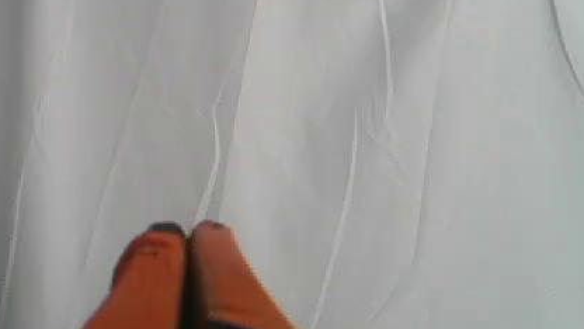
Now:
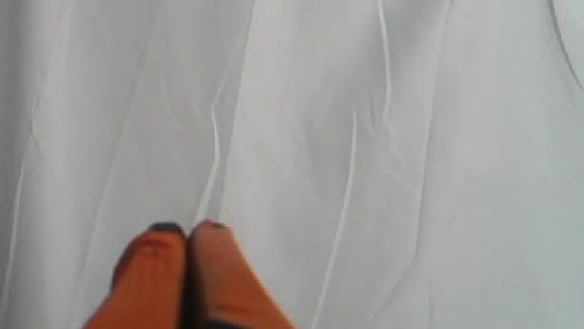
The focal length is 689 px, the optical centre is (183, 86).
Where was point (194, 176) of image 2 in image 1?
[194, 177]
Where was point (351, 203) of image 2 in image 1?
[352, 205]
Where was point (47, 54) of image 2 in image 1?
[48, 53]
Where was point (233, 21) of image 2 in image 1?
[235, 22]
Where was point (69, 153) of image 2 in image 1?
[70, 153]
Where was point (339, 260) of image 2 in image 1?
[338, 262]
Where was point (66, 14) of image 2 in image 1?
[68, 14]
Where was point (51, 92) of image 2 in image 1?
[52, 91]
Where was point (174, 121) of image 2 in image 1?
[175, 122]
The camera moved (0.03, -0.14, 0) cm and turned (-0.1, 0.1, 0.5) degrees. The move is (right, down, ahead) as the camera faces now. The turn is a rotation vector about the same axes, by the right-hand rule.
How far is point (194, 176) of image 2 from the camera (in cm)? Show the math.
Same point in image 1: (194, 177)
Lens distortion: small
With the camera's turn undone = (194, 177) rotated by (0.1, -0.1, -0.5) degrees = (194, 176)
Parallax in x = 194 − 194 = 0 px, too small to triangulate
Depth ≈ 76.0 cm
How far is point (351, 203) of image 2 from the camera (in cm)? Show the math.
Same point in image 1: (352, 205)
Lens distortion: small
With the camera's turn undone = (352, 205) rotated by (0.1, -0.1, -0.5) degrees = (352, 202)
Parallax in x = 352 − 351 = 1 px, too small to triangulate
Depth ≈ 79.0 cm
